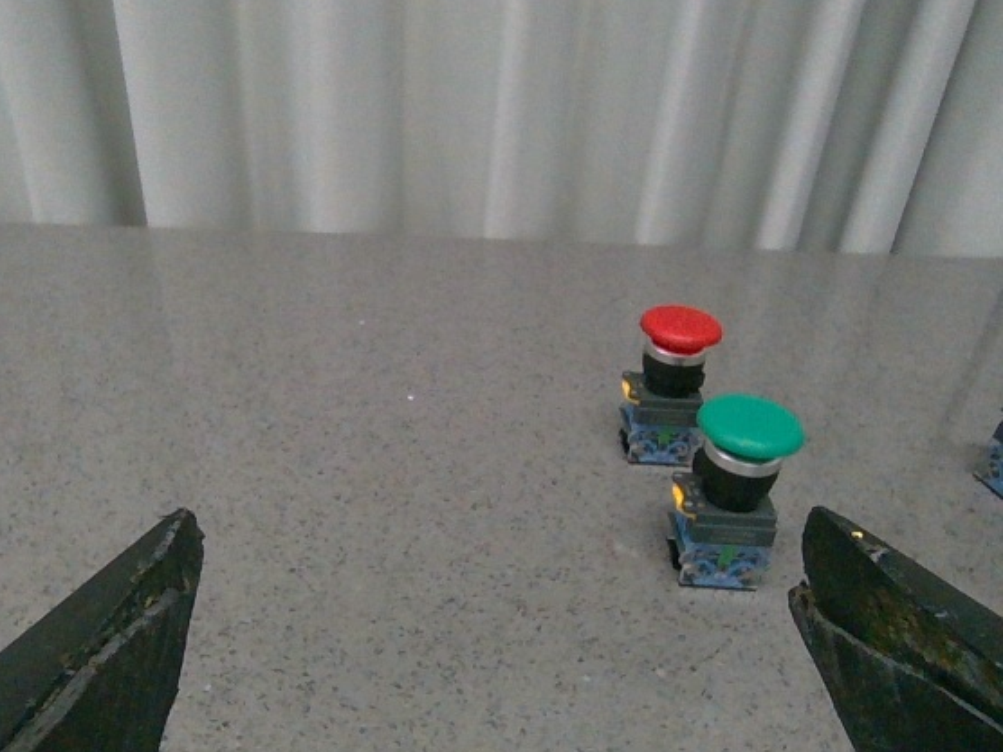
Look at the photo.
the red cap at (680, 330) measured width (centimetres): 3.6
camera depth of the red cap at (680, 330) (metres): 0.339
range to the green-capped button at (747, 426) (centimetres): 26.5
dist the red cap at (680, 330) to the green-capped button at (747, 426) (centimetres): 8.4
